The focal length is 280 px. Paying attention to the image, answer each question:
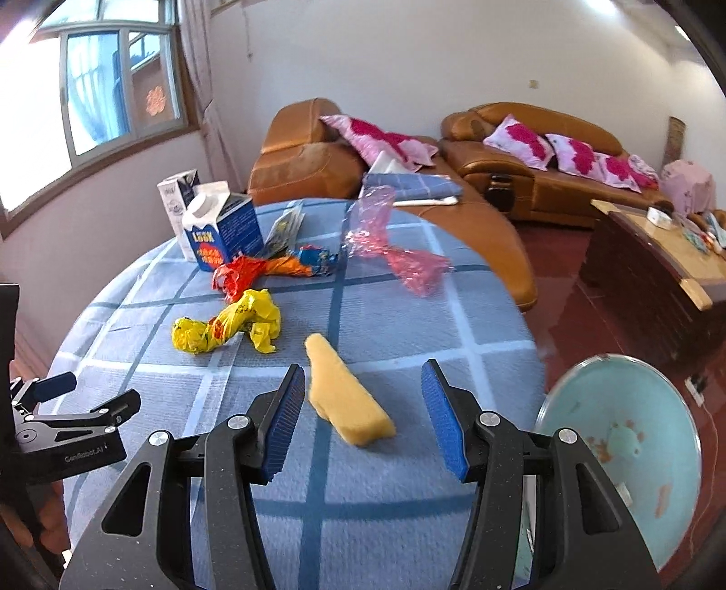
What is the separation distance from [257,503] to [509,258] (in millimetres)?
816

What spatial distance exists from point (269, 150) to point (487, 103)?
200.5 cm

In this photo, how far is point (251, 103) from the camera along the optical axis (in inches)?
75.52

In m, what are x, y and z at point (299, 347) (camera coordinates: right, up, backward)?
(-0.048, -0.040, -0.224)

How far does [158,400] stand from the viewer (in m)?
0.18

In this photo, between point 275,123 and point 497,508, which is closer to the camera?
point 497,508

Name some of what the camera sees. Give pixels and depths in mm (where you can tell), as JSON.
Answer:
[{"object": "blue checked tablecloth", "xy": [408, 522], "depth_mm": 108}, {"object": "light blue bin", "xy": [635, 454]}]

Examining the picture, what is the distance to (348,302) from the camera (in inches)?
10.22

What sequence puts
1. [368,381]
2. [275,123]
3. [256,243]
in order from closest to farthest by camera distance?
[368,381]
[256,243]
[275,123]

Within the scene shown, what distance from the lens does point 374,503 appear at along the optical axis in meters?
0.12

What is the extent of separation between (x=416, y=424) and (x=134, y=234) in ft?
6.12

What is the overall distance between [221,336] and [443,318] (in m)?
0.19

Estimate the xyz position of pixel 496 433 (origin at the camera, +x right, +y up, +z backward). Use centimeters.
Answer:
(4.0, -3.9, -6.7)

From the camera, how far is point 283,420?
0.09 metres

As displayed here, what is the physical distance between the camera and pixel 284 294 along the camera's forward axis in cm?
28.0

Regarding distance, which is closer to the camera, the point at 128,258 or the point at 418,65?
the point at 128,258

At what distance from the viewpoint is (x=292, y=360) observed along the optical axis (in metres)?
0.21

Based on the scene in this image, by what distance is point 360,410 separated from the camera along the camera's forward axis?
0.14 meters
